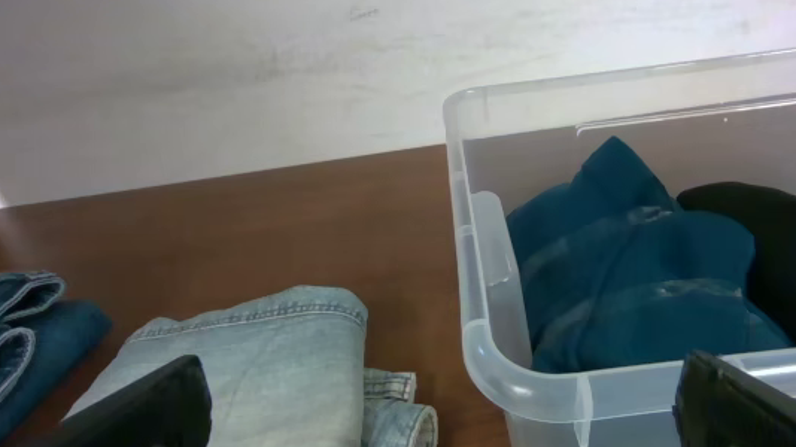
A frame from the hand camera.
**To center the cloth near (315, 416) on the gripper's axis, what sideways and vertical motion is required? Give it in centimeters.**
Move 6.6 centimeters left and 12.9 centimeters down.

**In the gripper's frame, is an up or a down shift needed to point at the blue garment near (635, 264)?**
Go down.

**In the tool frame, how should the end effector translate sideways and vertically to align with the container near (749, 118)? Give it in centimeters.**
You'd move 23.1 centimeters right and 2.7 centimeters down.

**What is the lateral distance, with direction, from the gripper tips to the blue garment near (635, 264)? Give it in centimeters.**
Something like 10.5 centimeters right.

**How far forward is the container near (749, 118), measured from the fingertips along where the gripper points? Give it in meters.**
Close to 0.290 meters.

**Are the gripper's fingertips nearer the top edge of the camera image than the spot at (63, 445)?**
Yes.

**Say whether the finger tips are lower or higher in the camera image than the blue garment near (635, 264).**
In the camera image, the finger tips appear lower than the blue garment near (635, 264).

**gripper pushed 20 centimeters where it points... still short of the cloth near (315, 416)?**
No

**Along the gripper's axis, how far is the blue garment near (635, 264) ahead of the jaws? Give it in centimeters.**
It's 15.7 centimeters.

